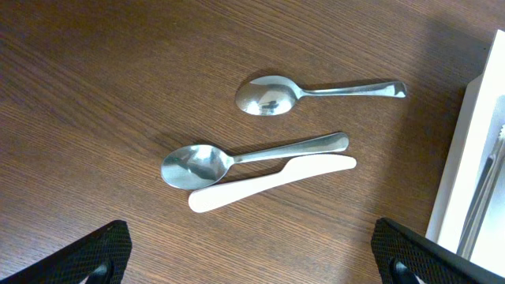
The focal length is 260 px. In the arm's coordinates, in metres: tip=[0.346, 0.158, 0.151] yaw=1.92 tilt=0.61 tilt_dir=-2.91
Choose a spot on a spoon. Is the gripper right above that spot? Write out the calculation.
Spoon: pixel (271, 94)
Spot straight below the gripper: (238, 200)
Error right in the picture ≈ 0.031 m
Error up in the picture ≈ 0.108 m
Picture right, in the arm's axes = (cos(yaw), sin(yaw)) = (cos(1.92), sin(1.92)) = (-0.342, 0.940)
Picture up, in the arm's axes = (-sin(yaw), cos(yaw)) = (-0.940, -0.342)
Move = error right × picture right + error up × picture up = 0.031 × (-0.342, 0.940) + 0.108 × (-0.940, -0.342) = (-0.112, -0.008) m
New position = tip + move = (0.346, 0.158) + (-0.112, -0.008) = (0.234, 0.150) m
Distance to move = √((-0.112)² + (-0.008)²) = 0.112 m
Lined up (within 0.02 m)? 0.112 ≥ 0.02, so no
